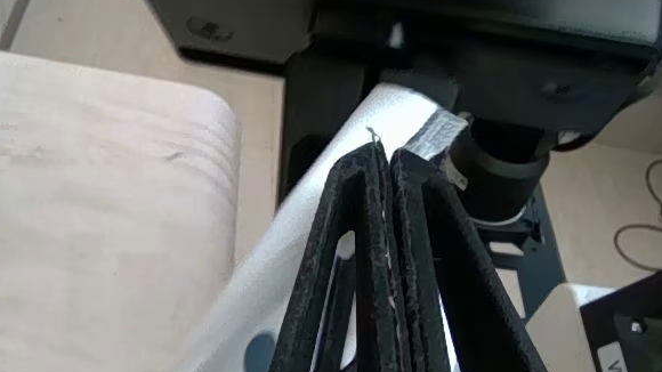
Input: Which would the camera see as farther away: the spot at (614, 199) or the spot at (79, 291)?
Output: the spot at (614, 199)
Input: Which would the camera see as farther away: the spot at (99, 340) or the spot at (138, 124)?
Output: the spot at (138, 124)
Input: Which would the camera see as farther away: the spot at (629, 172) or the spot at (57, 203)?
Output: the spot at (629, 172)
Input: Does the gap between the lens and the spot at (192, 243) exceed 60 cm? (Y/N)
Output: N
